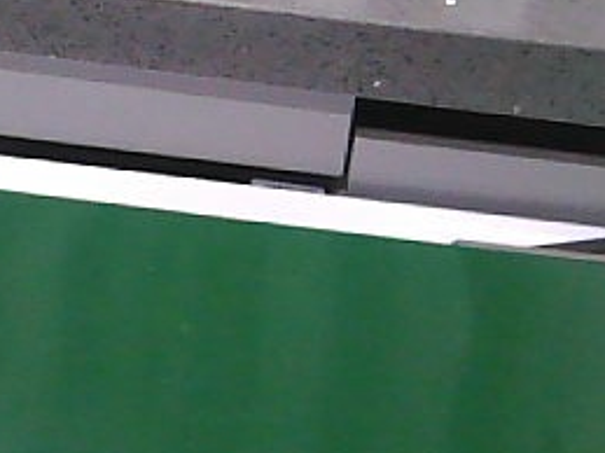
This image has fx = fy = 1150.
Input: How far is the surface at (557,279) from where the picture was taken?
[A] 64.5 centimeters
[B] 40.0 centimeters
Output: B
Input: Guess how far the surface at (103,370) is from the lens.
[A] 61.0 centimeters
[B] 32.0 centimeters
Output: B
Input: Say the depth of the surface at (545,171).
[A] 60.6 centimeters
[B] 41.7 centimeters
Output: A
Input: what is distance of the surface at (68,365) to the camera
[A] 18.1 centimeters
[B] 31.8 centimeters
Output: B
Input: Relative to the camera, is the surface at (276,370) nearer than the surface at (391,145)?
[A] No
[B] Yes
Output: B
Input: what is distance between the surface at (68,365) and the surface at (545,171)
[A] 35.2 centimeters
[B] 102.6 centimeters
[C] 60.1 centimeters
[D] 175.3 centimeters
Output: A
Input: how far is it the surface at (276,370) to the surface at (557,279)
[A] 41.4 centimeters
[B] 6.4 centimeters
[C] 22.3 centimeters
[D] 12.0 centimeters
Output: D
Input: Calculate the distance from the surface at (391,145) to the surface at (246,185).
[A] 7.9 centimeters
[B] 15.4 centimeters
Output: A
